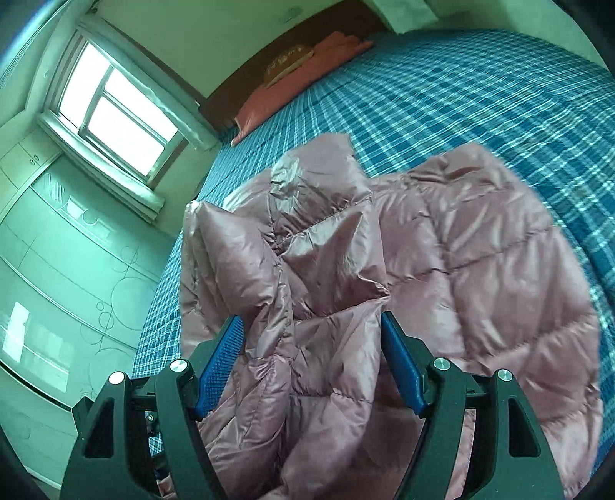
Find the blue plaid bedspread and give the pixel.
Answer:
[461,96]

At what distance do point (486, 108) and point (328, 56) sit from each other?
3.665 feet

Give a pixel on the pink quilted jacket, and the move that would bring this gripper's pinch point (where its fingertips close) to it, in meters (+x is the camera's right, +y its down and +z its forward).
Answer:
(442, 277), offset (0.093, -0.022, 0.021)

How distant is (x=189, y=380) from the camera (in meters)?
0.066

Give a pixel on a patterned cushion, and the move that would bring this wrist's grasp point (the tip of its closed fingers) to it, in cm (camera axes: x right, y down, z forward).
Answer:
(286, 62), offset (-14.2, -114.4, 85.6)

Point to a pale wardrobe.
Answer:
(69,277)

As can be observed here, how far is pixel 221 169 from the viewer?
1085mm

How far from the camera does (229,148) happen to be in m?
1.323

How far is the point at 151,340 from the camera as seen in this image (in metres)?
0.511

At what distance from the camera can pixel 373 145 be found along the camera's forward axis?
1.059ft

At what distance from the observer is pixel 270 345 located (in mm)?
123

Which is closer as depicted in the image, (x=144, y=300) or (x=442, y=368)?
(x=442, y=368)

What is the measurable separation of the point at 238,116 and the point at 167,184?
1.076 m

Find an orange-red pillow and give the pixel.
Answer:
(300,77)

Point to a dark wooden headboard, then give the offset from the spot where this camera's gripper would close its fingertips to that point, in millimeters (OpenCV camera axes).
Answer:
[238,87], offset (-537, -1291, 1205)

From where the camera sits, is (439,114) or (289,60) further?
(289,60)

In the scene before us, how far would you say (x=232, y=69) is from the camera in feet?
4.206

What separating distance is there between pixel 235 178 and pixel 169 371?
31.38 inches

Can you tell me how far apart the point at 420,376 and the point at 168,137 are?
8.255 ft

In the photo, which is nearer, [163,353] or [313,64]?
[163,353]

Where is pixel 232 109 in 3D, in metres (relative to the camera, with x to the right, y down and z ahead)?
(-0.601, -1.124, 1.452)

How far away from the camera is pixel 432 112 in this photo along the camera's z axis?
280 millimetres

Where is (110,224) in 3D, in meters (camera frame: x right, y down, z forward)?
(-2.113, -0.347, 1.778)
